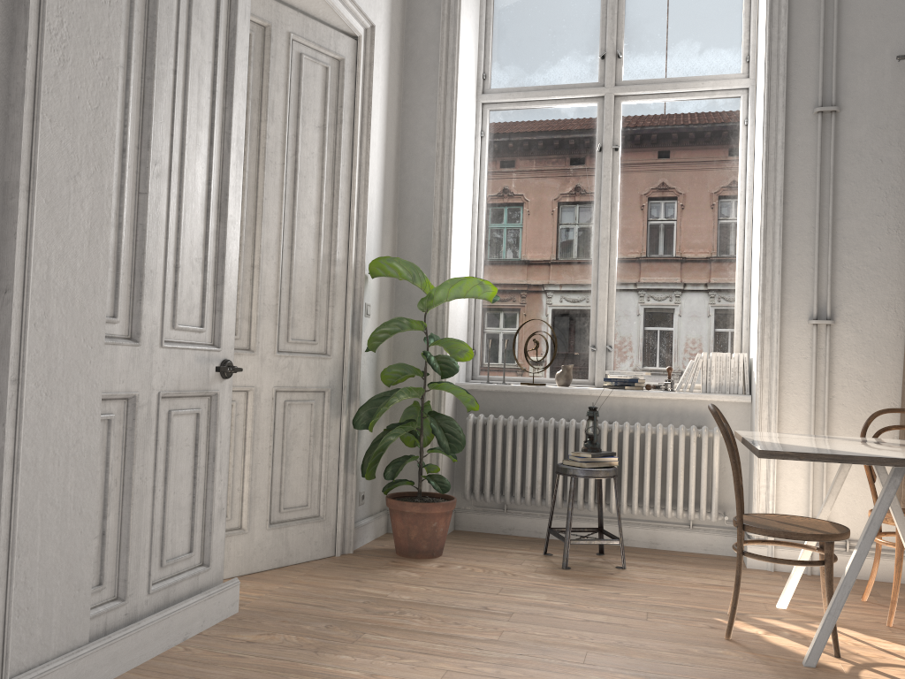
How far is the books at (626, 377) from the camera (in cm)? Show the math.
Opposite edges: (606, 377), (643, 377)
Real size ≈ 23.2 cm
Size in pixels = 643 − 606 = 37 px
Focal length ≈ 780 px
Depth = focal length × real size / size in pixels = 780 × 23.2 / 37 = 489.1 cm
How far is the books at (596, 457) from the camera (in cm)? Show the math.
Opposite edges: (569, 457), (617, 457)
Real size ≈ 26.9 cm
Size in pixels = 617 − 569 = 48 px
Depth = focal length × real size / size in pixels = 780 × 26.9 / 48 = 437.1 cm
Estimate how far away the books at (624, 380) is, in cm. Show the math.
Opposite edges: (603, 380), (645, 380)
Real size ≈ 25.7 cm
Size in pixels = 645 − 603 = 42 px
Depth = focal length × real size / size in pixels = 780 × 25.7 / 42 = 477.3 cm
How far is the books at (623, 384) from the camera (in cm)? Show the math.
Opposite edges: (603, 383), (644, 383)
Real size ≈ 25.1 cm
Size in pixels = 644 − 603 = 41 px
Depth = focal length × real size / size in pixels = 780 × 25.1 / 41 = 477.5 cm
